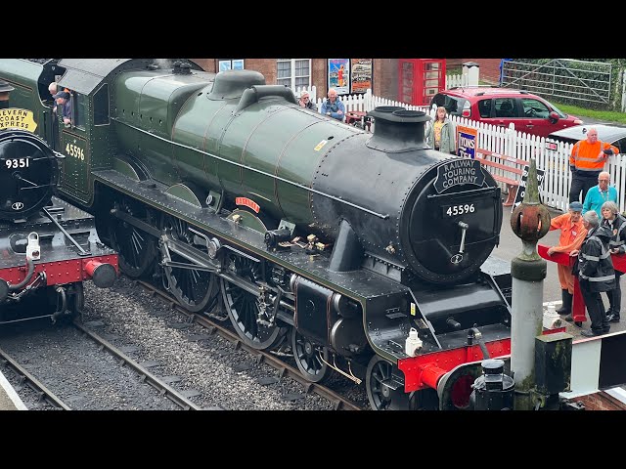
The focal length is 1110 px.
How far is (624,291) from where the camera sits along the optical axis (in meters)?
14.8

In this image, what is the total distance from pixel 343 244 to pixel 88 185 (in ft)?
18.9

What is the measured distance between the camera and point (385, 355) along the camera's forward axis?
10.4m

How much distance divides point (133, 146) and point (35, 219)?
1.98 metres

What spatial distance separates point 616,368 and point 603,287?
1925 mm

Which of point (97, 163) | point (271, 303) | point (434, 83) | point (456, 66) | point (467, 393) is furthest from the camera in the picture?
point (456, 66)

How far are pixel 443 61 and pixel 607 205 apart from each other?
1410 cm

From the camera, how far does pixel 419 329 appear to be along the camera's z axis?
427 inches

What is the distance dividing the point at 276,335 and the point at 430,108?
10613mm

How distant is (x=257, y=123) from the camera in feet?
42.9

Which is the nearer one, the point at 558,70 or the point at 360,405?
the point at 360,405

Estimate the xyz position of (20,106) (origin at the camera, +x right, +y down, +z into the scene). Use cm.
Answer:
(-470, -205, 1784)

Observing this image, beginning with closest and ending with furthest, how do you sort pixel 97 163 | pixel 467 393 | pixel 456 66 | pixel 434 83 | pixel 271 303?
pixel 467 393 → pixel 271 303 → pixel 97 163 → pixel 434 83 → pixel 456 66

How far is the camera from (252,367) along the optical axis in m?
12.7

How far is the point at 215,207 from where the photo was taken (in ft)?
45.8

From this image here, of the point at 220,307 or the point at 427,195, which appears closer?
the point at 427,195

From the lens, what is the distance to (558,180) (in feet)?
59.9

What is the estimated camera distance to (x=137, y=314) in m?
14.6

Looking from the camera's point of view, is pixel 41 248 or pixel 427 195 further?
pixel 41 248

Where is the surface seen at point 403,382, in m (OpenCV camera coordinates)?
(0.85, 1.40, 10.50)

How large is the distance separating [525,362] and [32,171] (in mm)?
7540

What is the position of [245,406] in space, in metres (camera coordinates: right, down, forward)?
(-0.72, 1.82, 11.71)

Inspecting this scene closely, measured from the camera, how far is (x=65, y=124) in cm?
1636
